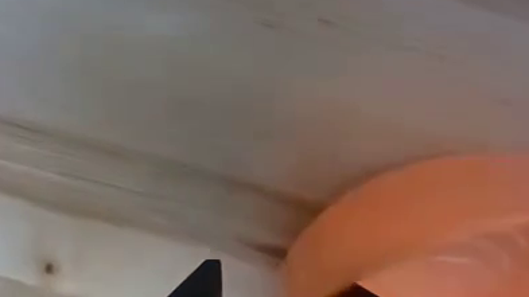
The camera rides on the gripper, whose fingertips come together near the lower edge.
How far is the orange bowl at 448,266 displaced sideways from the gripper fingers? Right 0.050 m.
Robot, how far forward along the tool axis is the orange bowl at 448,266 from your fingertips? ~0.011 m.
